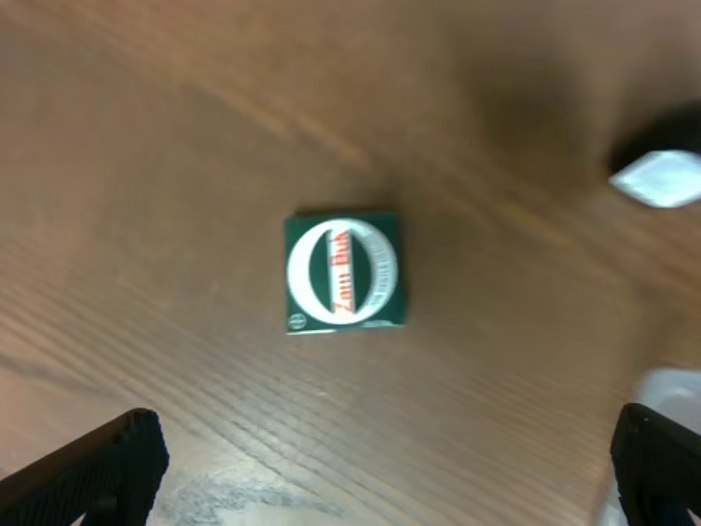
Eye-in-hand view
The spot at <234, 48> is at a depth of 304mm.
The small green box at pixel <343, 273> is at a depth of 255mm.
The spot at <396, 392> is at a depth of 271mm.
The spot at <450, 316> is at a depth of 276mm.
